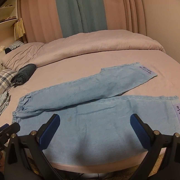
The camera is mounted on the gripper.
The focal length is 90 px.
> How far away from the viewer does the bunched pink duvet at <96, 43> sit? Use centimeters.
about 59.5 cm
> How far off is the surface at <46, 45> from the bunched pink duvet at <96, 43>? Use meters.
about 0.975 m
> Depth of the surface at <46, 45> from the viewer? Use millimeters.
about 1100 mm
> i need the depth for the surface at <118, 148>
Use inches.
about 5.9 in
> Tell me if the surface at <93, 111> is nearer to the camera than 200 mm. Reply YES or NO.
NO
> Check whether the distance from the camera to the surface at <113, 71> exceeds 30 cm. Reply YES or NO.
YES
